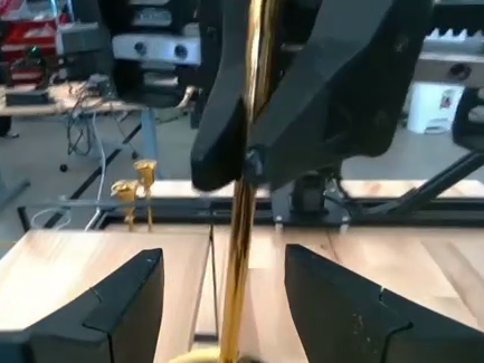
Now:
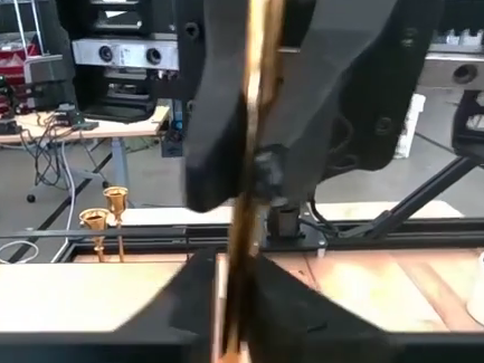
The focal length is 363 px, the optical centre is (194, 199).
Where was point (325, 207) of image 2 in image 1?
[351, 183]
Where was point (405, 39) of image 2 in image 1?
[396, 45]
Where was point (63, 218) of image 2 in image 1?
[94, 187]
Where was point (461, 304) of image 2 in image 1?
[482, 283]
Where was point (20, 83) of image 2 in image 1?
[52, 53]
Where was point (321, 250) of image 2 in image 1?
[344, 226]
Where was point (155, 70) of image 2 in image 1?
[183, 64]
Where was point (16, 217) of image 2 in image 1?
[49, 185]
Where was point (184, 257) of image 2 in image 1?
[208, 229]
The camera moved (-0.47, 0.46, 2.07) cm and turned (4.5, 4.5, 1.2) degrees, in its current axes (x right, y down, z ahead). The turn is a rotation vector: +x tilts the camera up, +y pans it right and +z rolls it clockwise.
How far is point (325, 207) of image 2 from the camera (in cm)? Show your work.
In image 1: (351, 183)
Lens distortion: small
With the camera's turn undone = (351, 183) rotated by (-4.5, -4.5, -1.2) degrees = (318, 209)
Disparity in x = 318 - 325 = -7 px, too small to triangulate
Estimated depth ~ 74.7 cm
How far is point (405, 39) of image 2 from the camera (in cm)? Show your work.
In image 1: (396, 45)
Lens distortion: small
With the camera's turn undone = (396, 45) rotated by (-4.5, -4.5, -1.2) degrees = (352, 79)
Disparity in x = 352 - 405 = -53 px
Pixels from centre = 352 - 194 = 158 px
Depth = (focal length * move right - pixels from centre * move ahead) / disparity = (363 * (-0.47) - 158 * 2.07) / (-53) = (-170.61 - 327.06) / (-53) = -497.67 / (-53) = 9.4 cm
